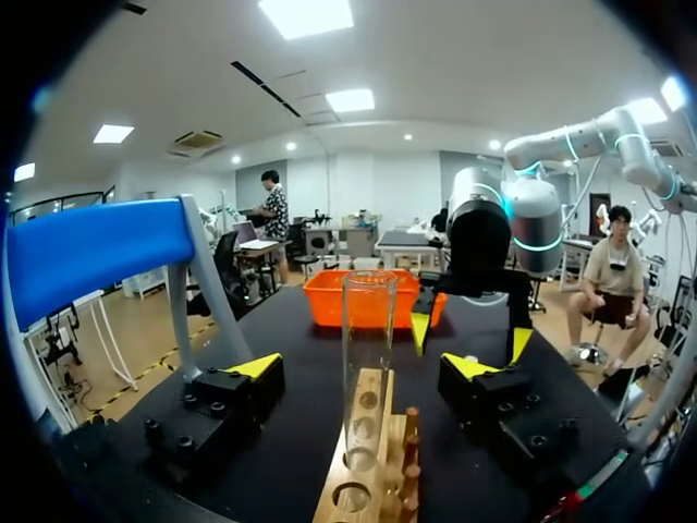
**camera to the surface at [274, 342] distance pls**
16.2 inches

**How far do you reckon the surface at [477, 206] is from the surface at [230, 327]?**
11.7 inches

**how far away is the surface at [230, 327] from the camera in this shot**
8.9 inches

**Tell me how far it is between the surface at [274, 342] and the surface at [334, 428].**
9.3 inches

